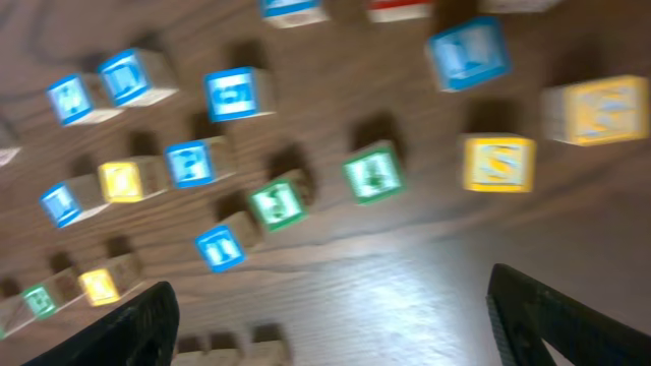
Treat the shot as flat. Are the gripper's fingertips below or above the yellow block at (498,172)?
below
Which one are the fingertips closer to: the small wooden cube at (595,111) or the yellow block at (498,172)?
the yellow block
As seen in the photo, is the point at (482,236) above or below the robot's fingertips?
above
